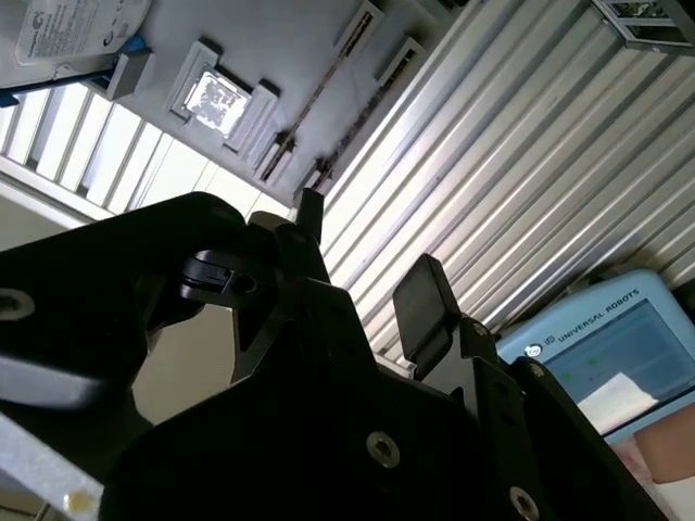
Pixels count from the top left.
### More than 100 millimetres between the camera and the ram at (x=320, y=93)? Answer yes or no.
Yes

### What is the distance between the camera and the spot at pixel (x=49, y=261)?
About 72 millimetres

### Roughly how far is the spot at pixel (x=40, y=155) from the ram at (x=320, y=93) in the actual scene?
About 229 millimetres

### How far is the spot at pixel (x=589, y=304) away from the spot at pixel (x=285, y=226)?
About 352 millimetres

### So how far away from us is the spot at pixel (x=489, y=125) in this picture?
About 334 millimetres

